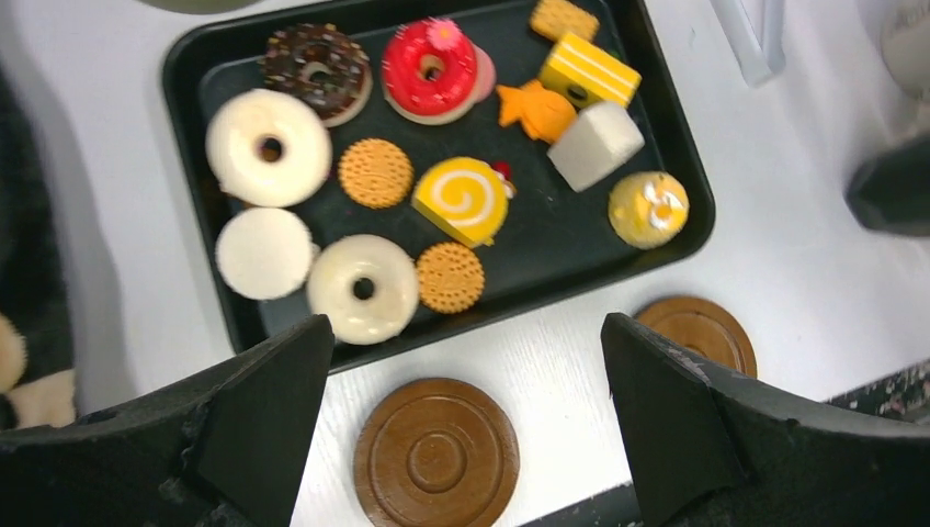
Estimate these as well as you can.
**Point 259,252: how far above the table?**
1.2 in

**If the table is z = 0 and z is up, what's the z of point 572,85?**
0.8 in

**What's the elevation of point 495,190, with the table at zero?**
1.3 in

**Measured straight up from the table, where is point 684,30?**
0.0 in

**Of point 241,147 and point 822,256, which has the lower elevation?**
point 822,256

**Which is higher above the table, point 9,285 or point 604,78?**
point 9,285

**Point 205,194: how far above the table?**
0.8 in

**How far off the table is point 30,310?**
2.3 in

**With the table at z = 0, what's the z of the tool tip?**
7.2 in

